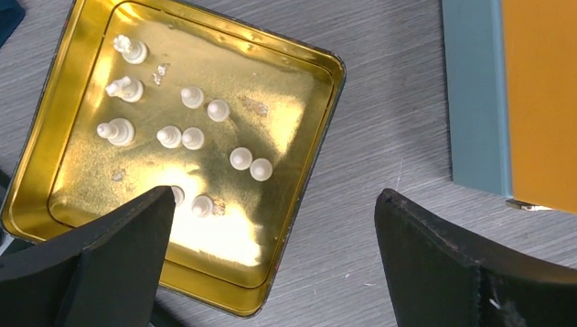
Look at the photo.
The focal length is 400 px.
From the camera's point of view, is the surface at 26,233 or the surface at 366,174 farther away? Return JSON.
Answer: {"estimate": "surface at 366,174"}
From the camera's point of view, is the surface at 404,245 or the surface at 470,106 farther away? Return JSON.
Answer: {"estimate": "surface at 470,106"}
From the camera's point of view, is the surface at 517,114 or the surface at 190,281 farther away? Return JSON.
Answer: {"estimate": "surface at 190,281"}
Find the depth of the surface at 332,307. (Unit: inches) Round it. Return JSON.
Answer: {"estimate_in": 12}
